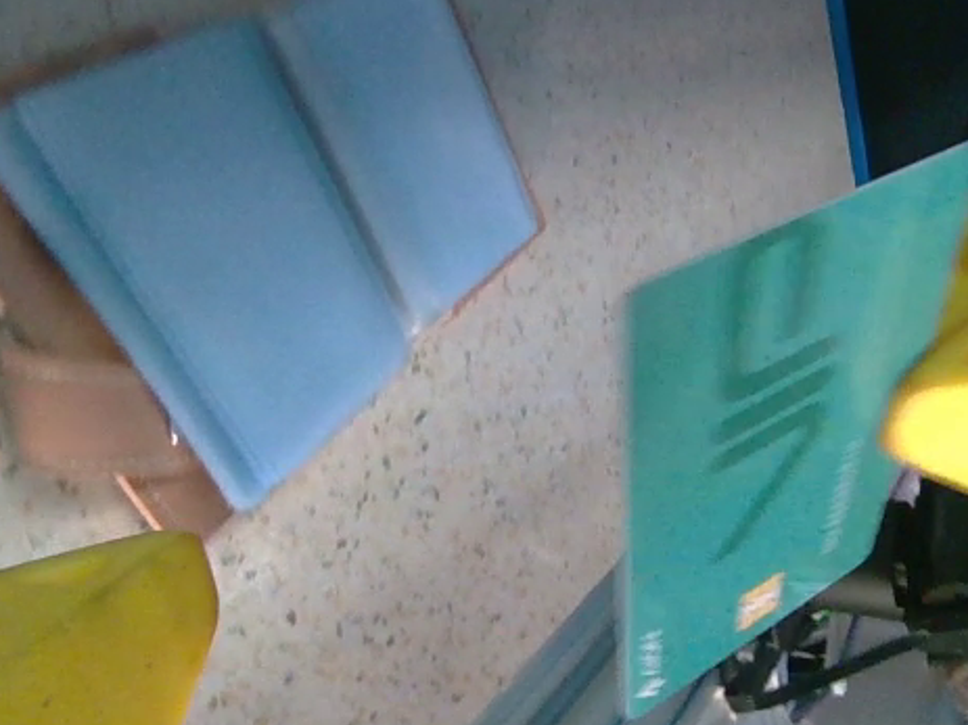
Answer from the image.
[request] If each half of the frame held a separate inventory, which half's inventory, right or left, would be missing the teal-green card seen at (776, 452)?
[reply] left
[request] For a person standing where the camera is and facing the same way, which hand, left or right, is nearer to the card holder seen at (235, 264)?
[reply] left
[request] Measuring x from the photo's centre, increasing to the right, is the card holder seen at (235, 264)'s horizontal error positive or negative?
[reply] negative
